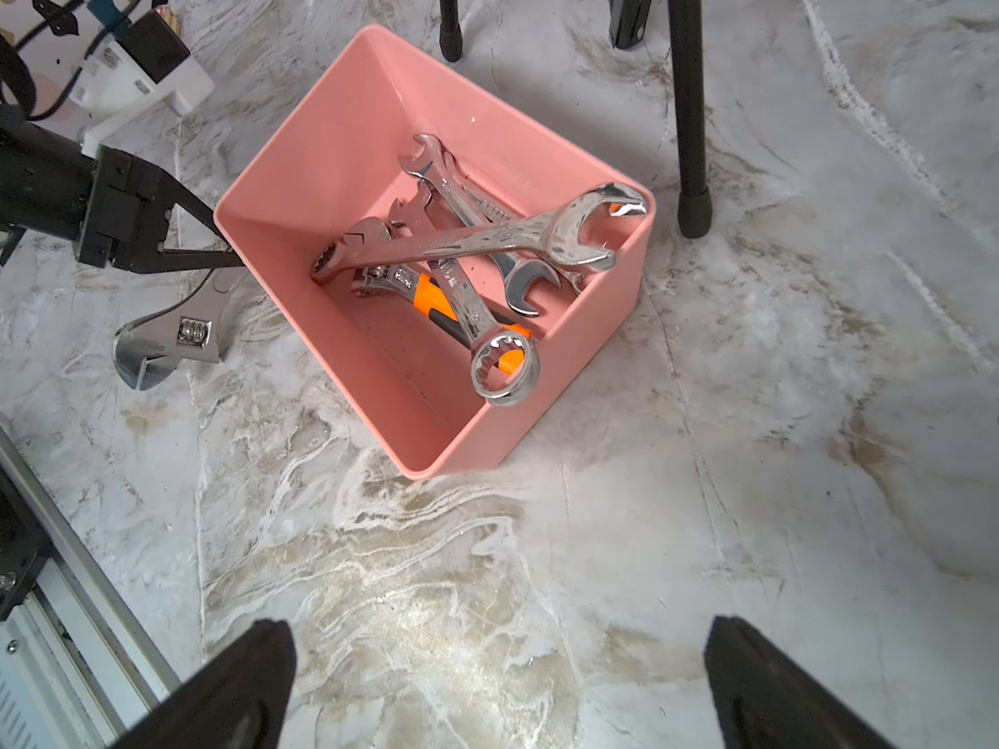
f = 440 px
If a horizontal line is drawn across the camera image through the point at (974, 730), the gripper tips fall above it.
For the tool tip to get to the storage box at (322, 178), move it 128 millimeters to the left, 74 millimeters up and 269 millimeters forward.
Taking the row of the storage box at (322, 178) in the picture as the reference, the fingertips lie below it.
